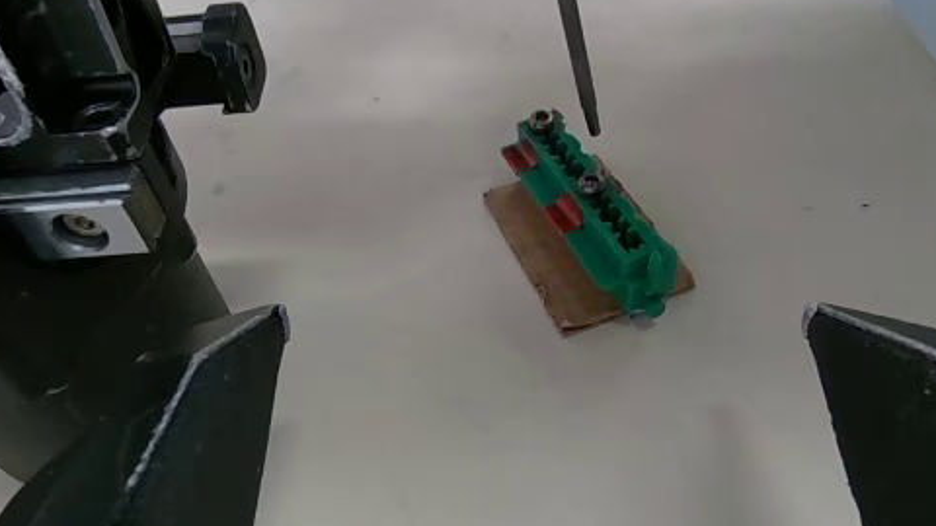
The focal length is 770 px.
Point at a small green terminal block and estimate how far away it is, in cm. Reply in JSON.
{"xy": [617, 244], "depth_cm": 13.9}
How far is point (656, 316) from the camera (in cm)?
14.3
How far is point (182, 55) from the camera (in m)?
0.106
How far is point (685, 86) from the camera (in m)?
0.187
